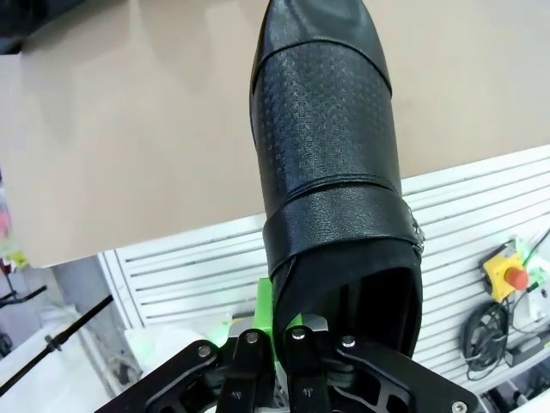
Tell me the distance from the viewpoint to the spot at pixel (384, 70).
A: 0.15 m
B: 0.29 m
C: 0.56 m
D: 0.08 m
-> A
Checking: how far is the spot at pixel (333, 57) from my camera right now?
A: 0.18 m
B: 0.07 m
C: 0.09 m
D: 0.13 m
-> D
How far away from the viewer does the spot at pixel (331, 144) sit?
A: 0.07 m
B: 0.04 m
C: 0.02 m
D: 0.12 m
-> D
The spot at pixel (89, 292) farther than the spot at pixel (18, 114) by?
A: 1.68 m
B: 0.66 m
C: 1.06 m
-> C
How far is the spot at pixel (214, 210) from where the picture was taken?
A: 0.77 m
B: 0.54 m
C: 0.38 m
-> C
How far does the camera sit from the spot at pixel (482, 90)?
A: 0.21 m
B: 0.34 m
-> B
